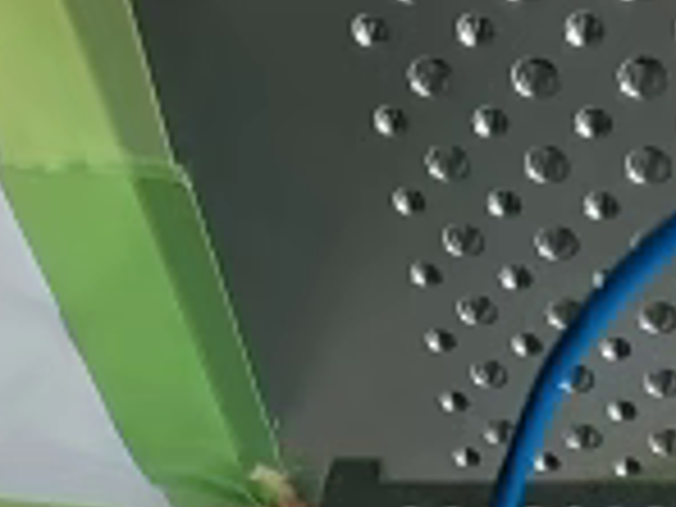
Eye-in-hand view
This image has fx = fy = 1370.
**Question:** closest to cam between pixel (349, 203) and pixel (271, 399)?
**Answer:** pixel (349, 203)

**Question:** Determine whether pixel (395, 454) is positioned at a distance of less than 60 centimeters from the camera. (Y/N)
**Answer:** Y

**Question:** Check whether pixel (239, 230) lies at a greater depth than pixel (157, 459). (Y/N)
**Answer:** N

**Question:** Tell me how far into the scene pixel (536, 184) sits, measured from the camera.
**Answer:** around 27.9 centimeters

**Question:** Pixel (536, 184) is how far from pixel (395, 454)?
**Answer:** around 10.1 centimeters

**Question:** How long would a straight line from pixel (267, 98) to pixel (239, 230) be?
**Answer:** around 3.9 centimeters

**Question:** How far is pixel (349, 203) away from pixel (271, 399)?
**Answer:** around 7.3 centimeters

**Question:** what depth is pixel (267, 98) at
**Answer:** around 28.4 centimeters

